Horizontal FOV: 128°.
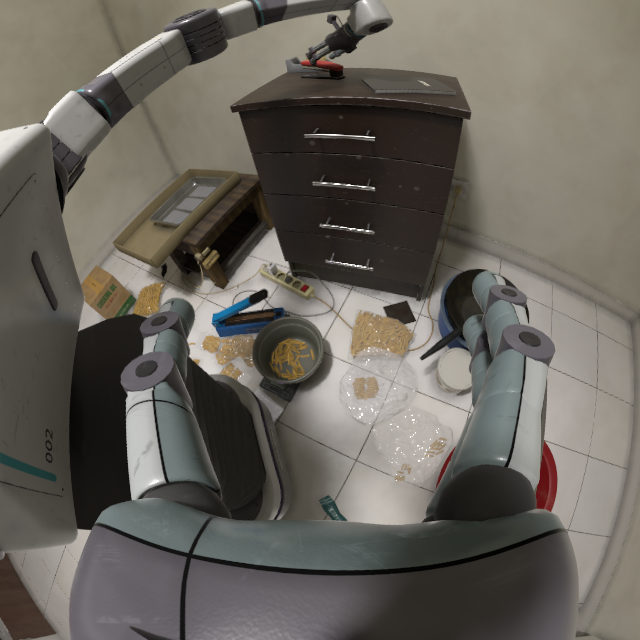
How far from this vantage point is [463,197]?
1.033 m

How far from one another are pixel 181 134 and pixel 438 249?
170.6 centimetres

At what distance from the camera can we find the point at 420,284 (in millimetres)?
992

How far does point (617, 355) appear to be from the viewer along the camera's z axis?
0.831 metres

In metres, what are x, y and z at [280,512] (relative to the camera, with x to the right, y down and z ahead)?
(-0.108, 0.525, 0.656)

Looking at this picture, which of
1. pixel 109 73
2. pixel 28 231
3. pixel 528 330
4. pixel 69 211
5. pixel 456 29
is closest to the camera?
pixel 528 330

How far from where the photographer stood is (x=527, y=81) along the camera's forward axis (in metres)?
0.509

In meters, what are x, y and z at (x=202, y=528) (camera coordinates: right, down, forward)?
(-0.017, 0.030, 0.032)

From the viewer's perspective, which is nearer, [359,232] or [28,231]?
[28,231]

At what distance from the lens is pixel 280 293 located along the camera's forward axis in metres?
1.215

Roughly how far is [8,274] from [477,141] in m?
1.236

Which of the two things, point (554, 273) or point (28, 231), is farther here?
point (554, 273)

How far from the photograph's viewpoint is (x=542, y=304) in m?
1.028

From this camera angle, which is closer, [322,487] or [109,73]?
[109,73]

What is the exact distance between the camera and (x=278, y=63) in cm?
85.2

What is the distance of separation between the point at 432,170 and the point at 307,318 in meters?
0.723

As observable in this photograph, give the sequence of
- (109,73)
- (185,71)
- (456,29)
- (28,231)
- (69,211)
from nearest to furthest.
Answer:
1. (28,231)
2. (109,73)
3. (456,29)
4. (185,71)
5. (69,211)

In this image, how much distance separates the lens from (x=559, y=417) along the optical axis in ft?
2.570

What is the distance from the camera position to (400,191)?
2.267 ft

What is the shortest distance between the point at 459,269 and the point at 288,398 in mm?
912

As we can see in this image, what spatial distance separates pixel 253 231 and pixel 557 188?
4.530 ft

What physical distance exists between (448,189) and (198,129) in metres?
1.519

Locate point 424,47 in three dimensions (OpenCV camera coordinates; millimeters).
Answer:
(345, -900, 595)
